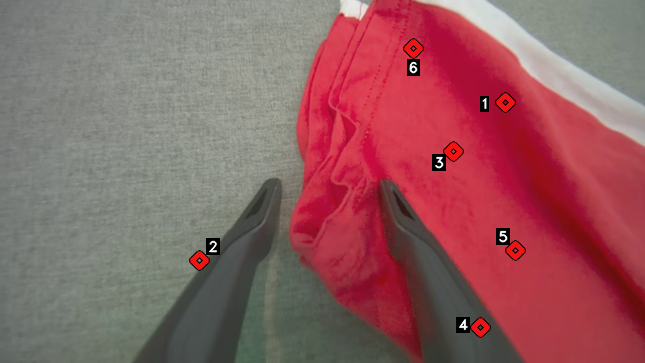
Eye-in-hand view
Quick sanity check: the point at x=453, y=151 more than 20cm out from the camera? nope
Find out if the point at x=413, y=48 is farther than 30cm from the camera nope
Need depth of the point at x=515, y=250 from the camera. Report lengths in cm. It's 9.8cm away.
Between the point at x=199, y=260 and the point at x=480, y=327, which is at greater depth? Farther: the point at x=199, y=260
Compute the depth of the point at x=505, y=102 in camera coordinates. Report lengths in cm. Roughly 10.7cm from the viewpoint.
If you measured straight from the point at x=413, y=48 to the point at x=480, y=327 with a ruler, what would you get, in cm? About 11.8cm apart.
